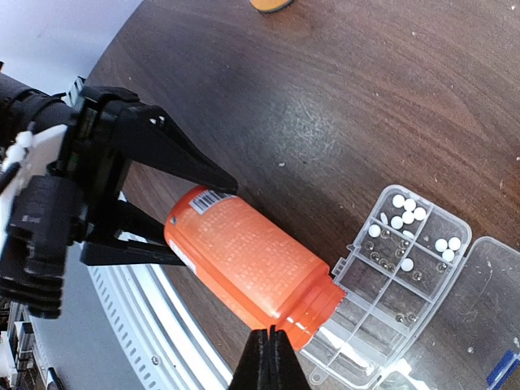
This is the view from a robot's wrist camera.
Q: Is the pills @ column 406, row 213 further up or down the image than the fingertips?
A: In the image, the pills @ column 406, row 213 appears further up.
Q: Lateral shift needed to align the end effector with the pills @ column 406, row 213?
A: The lateral offset of the pills @ column 406, row 213 from the gripper fingertips is 9.1 centimeters to the right.
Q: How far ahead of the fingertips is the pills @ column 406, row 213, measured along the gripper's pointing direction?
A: Ignoring sideways offset, the pills @ column 406, row 213 is ahead of the fingertips along the approach axis by 8.1 centimeters.
